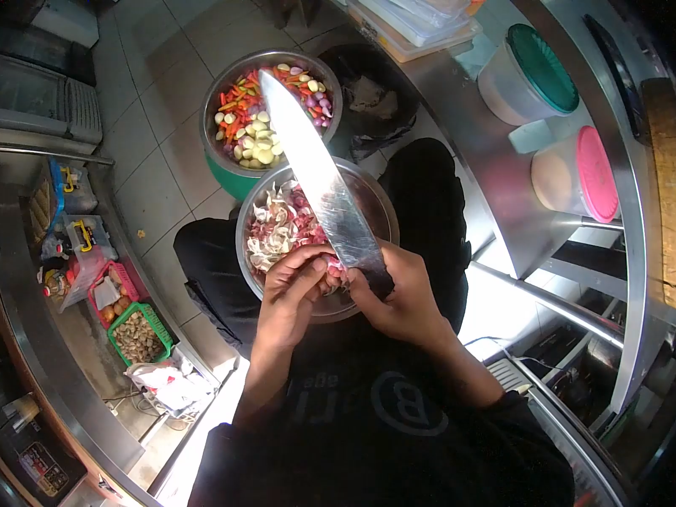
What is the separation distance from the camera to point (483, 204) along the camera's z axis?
668 mm

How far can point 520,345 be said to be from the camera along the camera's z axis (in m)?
1.146

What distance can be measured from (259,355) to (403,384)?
191mm

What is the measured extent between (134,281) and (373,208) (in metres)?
1.045

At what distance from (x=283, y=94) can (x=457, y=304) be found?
432 millimetres

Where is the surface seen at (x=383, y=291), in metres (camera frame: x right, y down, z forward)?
(0.054, 0.045, 0.303)

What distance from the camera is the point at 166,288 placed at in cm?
109.6

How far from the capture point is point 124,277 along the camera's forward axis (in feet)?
2.715

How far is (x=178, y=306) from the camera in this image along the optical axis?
1.121m

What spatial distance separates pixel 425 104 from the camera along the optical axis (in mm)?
630

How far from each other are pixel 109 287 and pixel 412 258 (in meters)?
1.189

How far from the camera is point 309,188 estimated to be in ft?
0.731

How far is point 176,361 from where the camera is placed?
88.5 cm

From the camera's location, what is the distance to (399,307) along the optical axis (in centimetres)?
26.3

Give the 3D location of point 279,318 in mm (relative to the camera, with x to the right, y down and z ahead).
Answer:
(-67, 76, 288)

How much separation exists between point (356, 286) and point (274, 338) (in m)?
0.119

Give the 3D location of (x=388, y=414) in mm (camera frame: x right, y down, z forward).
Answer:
(57, 173, 236)
